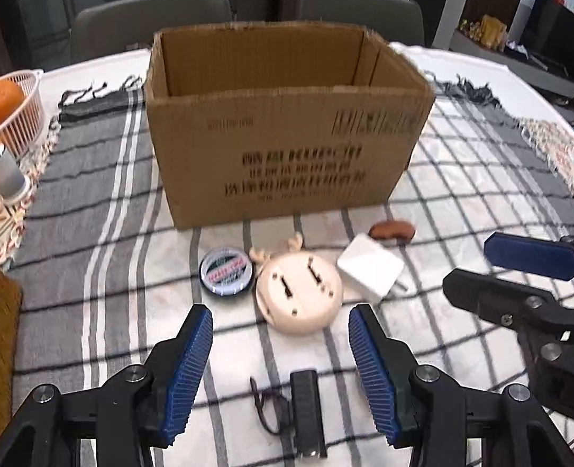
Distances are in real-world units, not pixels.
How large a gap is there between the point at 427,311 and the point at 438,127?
0.330m

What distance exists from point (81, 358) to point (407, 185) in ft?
1.312

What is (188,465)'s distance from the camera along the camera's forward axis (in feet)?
0.630

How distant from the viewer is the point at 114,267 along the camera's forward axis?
0.923 ft

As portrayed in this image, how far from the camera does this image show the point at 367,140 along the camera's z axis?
26.1cm

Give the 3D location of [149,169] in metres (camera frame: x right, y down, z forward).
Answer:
(-0.163, -0.076, 0.358)

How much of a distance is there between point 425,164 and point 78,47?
73.1cm

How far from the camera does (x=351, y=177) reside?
11.77 inches

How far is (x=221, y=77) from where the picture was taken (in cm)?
32.6

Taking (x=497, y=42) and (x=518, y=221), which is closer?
(x=518, y=221)

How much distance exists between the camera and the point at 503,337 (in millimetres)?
273

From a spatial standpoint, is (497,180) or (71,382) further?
(497,180)

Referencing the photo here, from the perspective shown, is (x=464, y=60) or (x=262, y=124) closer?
(x=262, y=124)

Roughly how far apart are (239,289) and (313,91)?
0.541ft

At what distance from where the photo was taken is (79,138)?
385mm

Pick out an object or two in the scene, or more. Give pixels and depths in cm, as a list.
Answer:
- checked tablecloth (115, 187): 33.7 cm

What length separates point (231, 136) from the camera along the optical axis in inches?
8.94

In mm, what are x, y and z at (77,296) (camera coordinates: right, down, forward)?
(-198, 61, 258)
